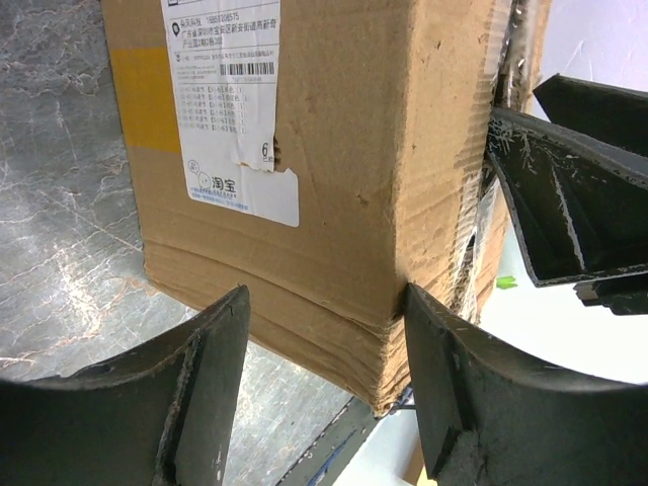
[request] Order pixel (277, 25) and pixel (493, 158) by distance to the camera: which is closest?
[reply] Pixel (277, 25).
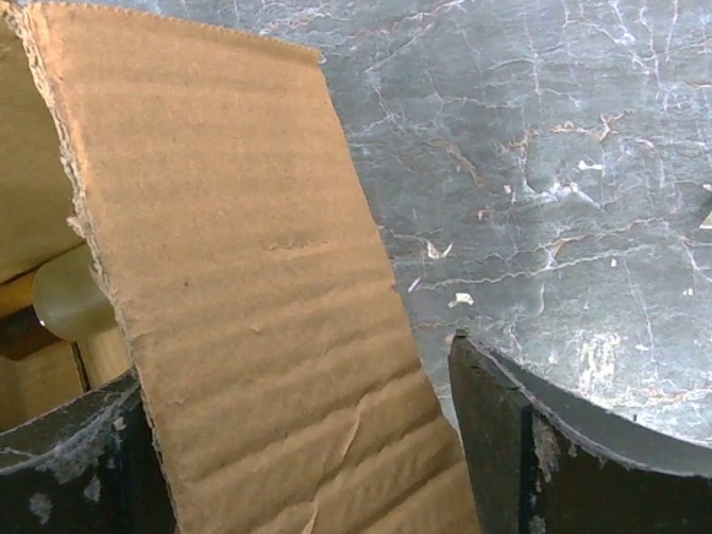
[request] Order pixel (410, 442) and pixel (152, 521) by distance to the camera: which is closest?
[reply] Pixel (152, 521).
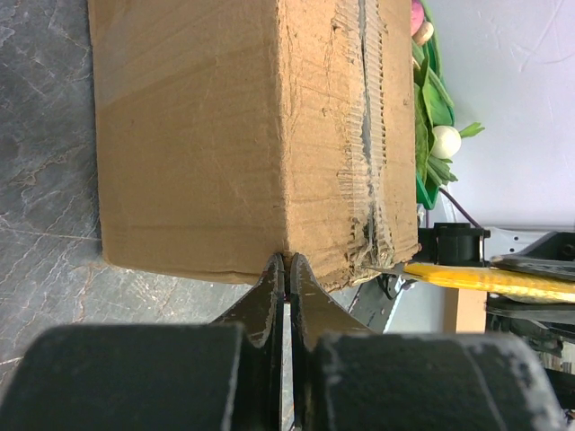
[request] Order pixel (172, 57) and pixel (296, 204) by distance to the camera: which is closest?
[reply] Pixel (296, 204).
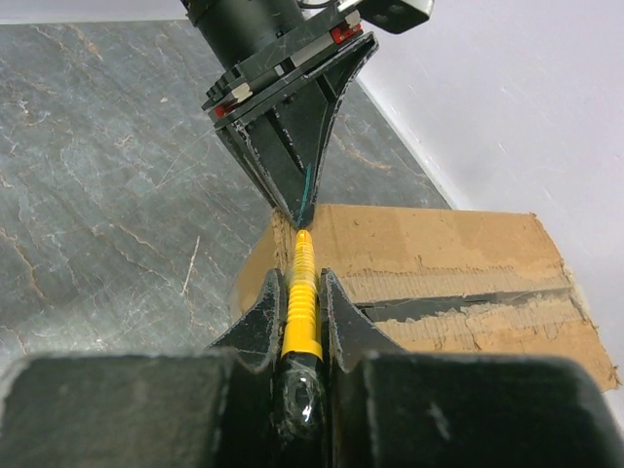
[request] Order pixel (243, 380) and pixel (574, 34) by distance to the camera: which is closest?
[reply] Pixel (243, 380).
